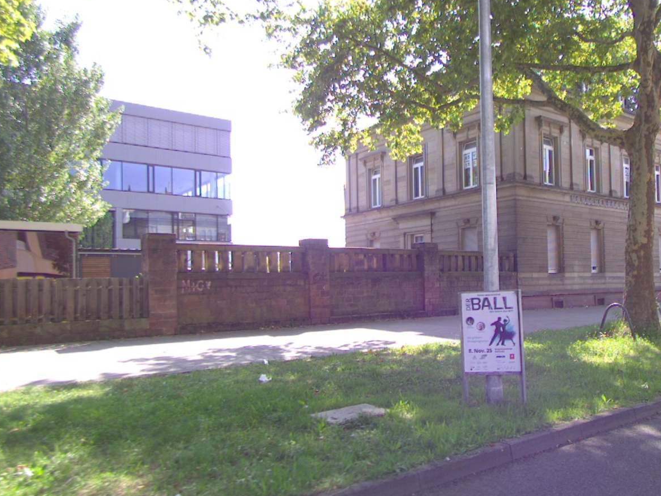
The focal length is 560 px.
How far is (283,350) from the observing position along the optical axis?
10990mm

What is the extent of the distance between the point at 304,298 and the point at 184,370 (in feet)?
27.0

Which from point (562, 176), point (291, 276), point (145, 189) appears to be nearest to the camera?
point (291, 276)

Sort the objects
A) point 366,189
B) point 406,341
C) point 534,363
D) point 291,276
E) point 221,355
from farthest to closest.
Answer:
point 366,189 > point 291,276 > point 406,341 > point 221,355 > point 534,363

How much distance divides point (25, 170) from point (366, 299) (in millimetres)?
14539

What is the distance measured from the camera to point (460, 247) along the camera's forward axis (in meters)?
21.1

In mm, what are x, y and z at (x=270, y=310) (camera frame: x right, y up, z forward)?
(-1711, -1756, 16563)

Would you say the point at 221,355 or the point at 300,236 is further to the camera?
the point at 300,236

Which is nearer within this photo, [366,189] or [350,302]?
[350,302]

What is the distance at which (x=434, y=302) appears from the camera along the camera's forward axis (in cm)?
1981

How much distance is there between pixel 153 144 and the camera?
49599 mm

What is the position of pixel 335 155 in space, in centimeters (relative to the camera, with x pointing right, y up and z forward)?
(19, 286, 1827)

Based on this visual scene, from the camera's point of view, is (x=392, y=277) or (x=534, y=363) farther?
(x=392, y=277)

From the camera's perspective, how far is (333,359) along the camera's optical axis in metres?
9.19

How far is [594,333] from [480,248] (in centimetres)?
986

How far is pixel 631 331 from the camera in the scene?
11635 millimetres

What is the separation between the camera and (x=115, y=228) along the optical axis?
47.5 metres

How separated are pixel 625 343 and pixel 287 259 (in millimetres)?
9879

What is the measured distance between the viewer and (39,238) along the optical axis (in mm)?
14660

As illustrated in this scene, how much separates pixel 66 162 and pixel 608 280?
25.8 meters

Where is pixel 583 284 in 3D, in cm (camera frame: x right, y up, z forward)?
(1183, -164, 2509)

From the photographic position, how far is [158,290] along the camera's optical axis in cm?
1481

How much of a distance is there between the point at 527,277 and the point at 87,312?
54.6ft
